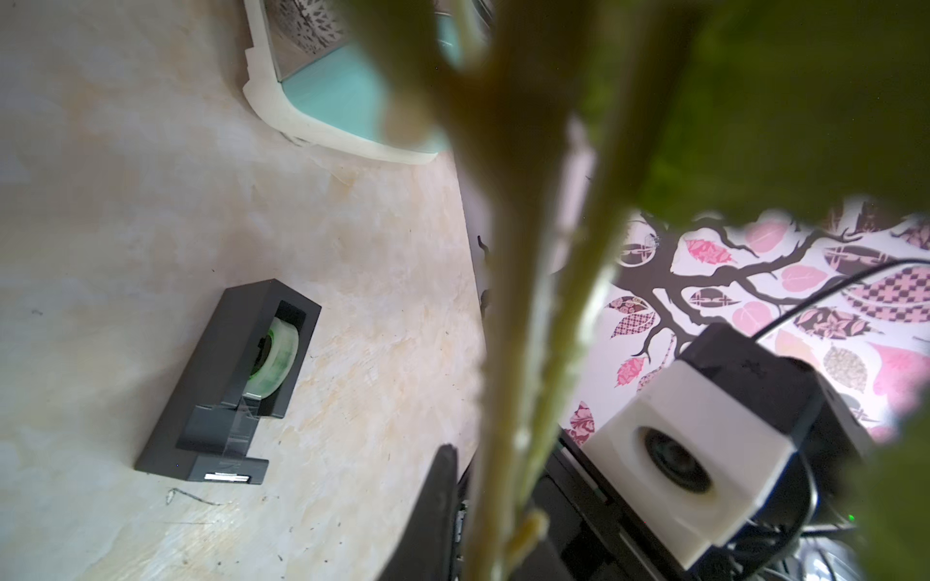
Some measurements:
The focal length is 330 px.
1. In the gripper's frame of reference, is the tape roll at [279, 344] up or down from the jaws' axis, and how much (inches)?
1.6 inches down.
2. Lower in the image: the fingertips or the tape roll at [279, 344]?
The fingertips.
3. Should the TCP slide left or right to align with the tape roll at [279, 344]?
Left.
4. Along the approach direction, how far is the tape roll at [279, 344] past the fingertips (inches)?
4.1 inches.
